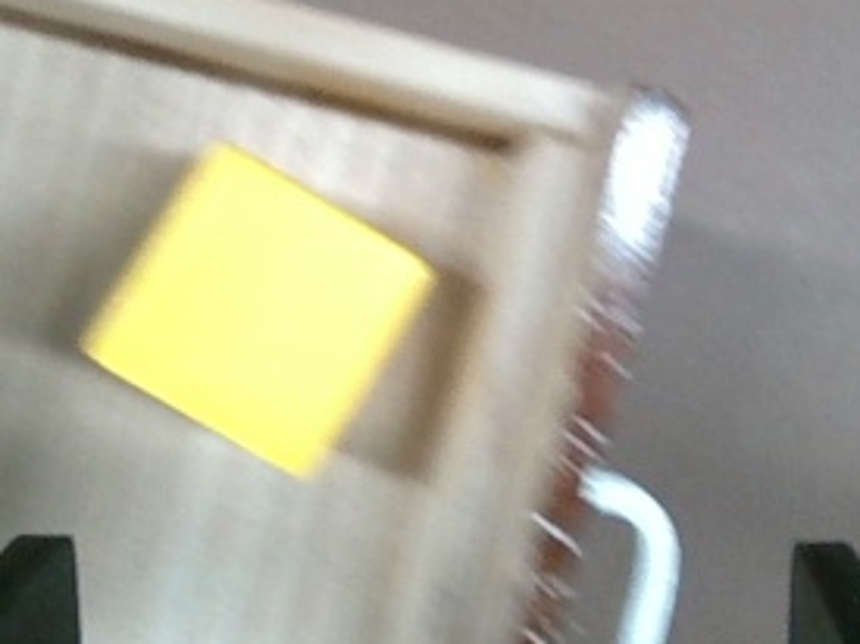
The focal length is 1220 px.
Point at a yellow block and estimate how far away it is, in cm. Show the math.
Location: (261, 307)
Endpoints: (145, 241), (372, 379)
Span in pixels = sqrt((372 - 145)**2 + (379 - 241)**2) = 266 px
Real span ~ 5.2 cm
Depth = focal length * real span / span in pixels = 1220 * 5.2 / 266 = 23.8 cm
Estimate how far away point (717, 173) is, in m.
0.42
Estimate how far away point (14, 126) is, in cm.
27.6
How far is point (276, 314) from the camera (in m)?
0.24
